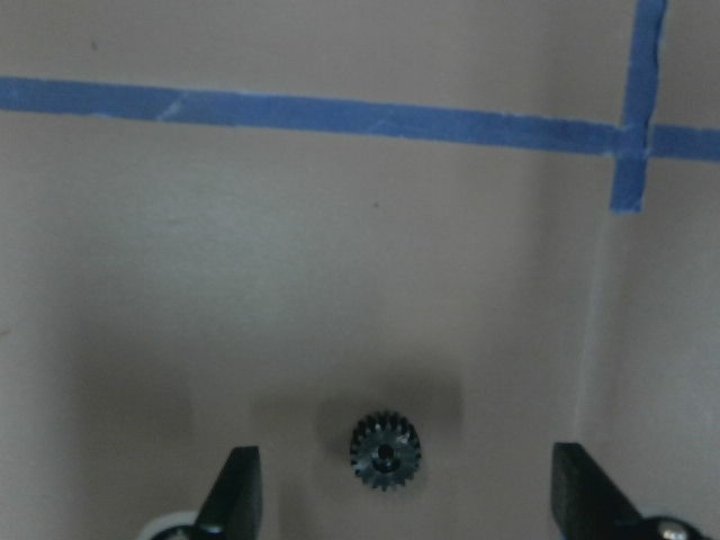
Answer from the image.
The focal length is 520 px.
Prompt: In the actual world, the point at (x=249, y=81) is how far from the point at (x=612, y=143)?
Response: Estimated: 11.1 cm.

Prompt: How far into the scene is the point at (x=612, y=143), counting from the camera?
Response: That's 15.9 cm.

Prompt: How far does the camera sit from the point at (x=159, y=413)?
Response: Looks like 16.7 cm.

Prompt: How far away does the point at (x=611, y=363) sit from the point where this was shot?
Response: Somewhere near 16.7 cm.

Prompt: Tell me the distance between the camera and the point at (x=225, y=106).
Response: It's 15.6 cm away.

